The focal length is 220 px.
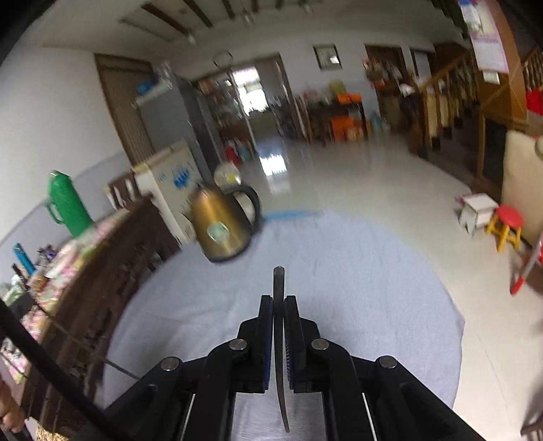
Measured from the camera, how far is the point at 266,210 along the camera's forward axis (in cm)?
221.4

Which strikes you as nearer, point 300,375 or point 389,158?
point 300,375

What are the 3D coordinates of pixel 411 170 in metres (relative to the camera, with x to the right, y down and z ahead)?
(1.637, -0.632, 2.181)

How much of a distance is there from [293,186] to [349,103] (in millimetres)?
2187

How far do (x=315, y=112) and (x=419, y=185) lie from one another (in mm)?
2569

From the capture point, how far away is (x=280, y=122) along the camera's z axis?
4.514 metres

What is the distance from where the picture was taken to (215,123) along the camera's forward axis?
388.5 centimetres

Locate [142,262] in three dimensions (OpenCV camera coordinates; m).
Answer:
(-0.506, 0.151, 0.741)

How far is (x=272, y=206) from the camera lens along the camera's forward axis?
223.5 cm

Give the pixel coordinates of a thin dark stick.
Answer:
[280, 336]

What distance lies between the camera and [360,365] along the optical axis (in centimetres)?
7.0

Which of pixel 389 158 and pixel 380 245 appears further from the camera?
pixel 389 158

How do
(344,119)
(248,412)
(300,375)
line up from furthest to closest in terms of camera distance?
(344,119) → (248,412) → (300,375)

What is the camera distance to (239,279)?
0.557 metres

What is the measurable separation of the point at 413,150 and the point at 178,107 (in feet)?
10.763

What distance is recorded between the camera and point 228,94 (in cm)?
397.3

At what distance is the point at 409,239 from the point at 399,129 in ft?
11.648

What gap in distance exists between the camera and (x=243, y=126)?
4331 millimetres
